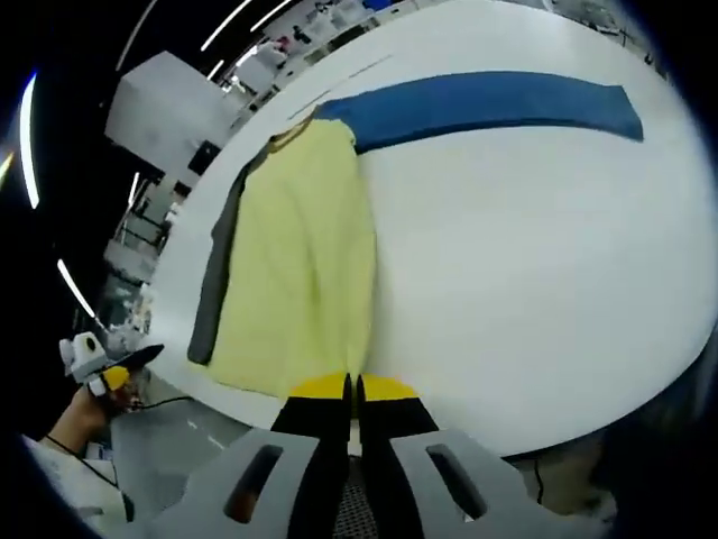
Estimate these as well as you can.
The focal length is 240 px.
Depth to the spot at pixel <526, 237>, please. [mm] ~106mm.
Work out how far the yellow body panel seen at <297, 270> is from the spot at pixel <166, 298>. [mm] ~717mm.
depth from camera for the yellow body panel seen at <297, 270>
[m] ~0.205m.
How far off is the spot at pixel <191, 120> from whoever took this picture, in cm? ~185.9cm.
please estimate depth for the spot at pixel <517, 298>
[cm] ~9.9cm.
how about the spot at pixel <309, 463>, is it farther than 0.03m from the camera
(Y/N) Y.
